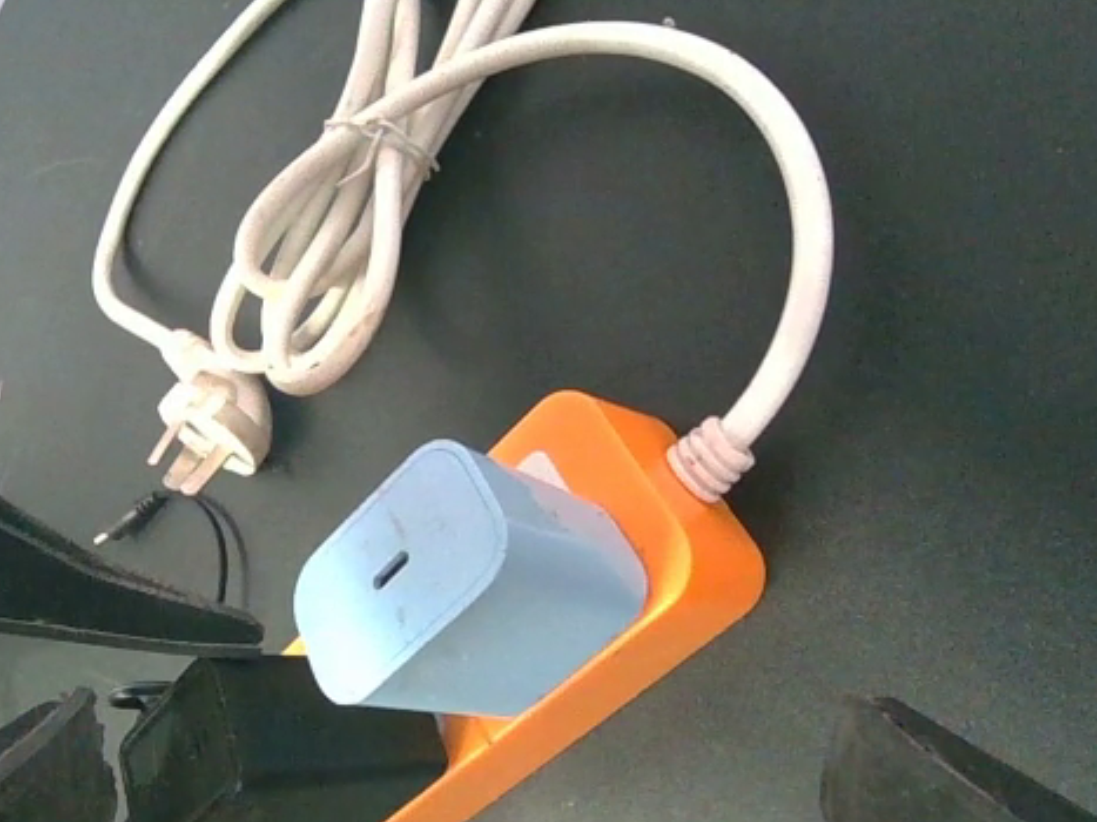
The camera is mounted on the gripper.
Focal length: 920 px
Moving the orange power strip at 703,564 horizontally to reach the light blue plug at 475,583: right or left?
(A) left (B) right
A
If the gripper fingers can only open to 2 centimetres, is the light blue plug at 475,583 narrow enough to fit between them?
(A) Yes (B) No
B
